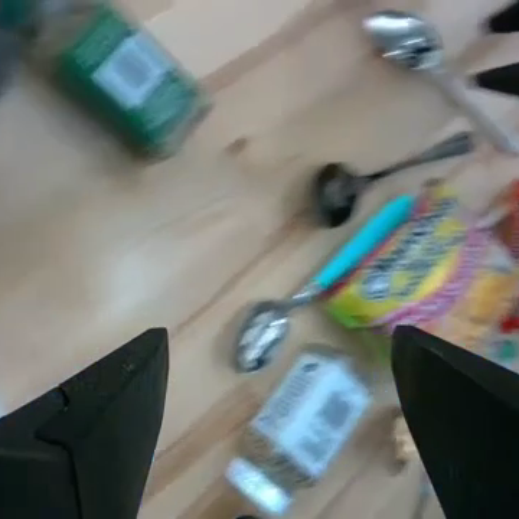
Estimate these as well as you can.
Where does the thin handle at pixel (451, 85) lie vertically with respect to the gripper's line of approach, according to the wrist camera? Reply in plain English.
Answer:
In the gripper's frame, the thin handle at pixel (451, 85)'s up/down displacement from the approach line is 0.063 meters up.
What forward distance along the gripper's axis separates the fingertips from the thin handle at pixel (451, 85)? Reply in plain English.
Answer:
The approach-axis offset between the TCP and the thin handle at pixel (451, 85) is 0.326 meters.
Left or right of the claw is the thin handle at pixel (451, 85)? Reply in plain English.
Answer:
Compared with the jaws, the thin handle at pixel (451, 85) is off to the right.
